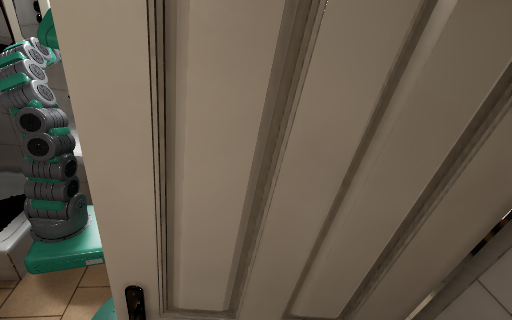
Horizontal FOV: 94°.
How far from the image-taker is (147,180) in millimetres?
393

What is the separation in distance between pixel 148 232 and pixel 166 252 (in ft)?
0.249

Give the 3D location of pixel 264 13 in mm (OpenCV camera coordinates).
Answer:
(10, -170, 280)

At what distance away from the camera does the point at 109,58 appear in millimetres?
297

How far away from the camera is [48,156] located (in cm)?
75.3

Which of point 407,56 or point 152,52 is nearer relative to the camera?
point 152,52

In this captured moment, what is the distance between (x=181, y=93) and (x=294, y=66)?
0.158m

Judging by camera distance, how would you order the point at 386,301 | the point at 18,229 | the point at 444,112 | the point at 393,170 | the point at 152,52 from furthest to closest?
the point at 18,229, the point at 386,301, the point at 393,170, the point at 444,112, the point at 152,52

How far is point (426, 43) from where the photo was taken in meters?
0.308

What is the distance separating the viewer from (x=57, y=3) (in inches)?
10.51

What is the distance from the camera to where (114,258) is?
490 mm

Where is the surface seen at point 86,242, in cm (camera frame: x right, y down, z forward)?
(-60.5, 29.5, 86.1)

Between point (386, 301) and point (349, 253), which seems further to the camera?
point (386, 301)

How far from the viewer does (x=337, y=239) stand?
0.484m

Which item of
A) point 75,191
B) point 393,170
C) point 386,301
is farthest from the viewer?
point 75,191

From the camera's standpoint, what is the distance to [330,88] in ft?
1.066

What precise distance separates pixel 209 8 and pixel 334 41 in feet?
0.503

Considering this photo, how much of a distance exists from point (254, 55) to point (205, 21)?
0.224 feet

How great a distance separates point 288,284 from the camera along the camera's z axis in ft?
1.824

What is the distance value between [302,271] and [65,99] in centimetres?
184.9

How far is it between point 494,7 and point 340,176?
0.276 meters

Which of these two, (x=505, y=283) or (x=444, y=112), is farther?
(x=505, y=283)

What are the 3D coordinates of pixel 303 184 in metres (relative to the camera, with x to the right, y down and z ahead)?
(0.080, 0.041, 0.407)
